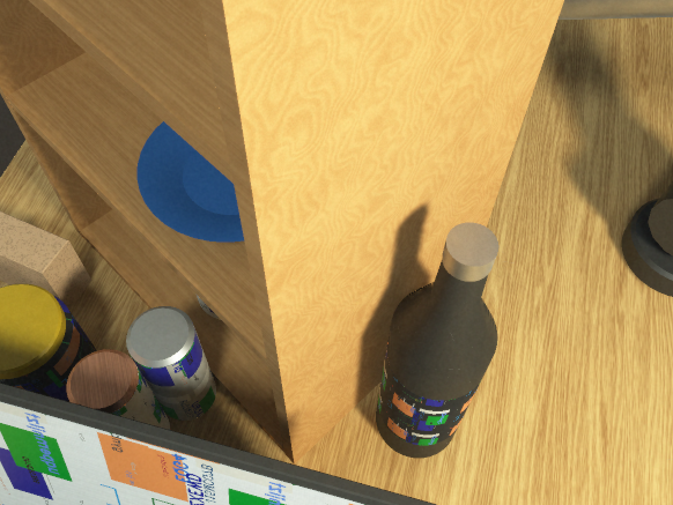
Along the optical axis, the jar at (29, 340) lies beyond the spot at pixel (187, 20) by 24.2 cm.
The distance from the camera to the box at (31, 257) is 64.7 cm.
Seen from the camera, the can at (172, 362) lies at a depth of 53.6 cm.
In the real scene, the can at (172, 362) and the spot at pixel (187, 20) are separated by 29.0 cm, point to point.
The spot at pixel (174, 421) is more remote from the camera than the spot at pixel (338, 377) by 9.8 cm.
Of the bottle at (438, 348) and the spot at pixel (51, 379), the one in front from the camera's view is the bottle at (438, 348).
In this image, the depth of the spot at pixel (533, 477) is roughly 62.0 cm.
